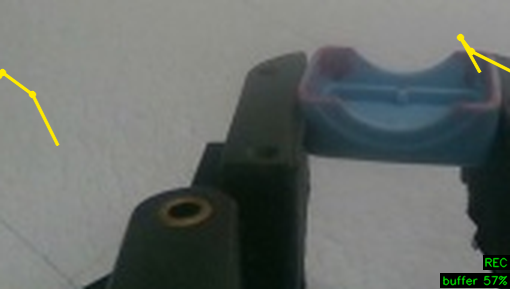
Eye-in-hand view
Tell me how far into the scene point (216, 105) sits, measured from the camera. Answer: Around 17.3 centimetres.
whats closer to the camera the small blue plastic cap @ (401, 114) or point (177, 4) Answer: The small blue plastic cap @ (401, 114) is nearer the lens.
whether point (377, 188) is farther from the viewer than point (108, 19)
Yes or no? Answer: no
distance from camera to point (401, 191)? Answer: Its depth is about 15.8 centimetres.
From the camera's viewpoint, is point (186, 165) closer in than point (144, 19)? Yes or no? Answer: yes
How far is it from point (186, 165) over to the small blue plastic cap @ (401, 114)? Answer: ~9.5 centimetres
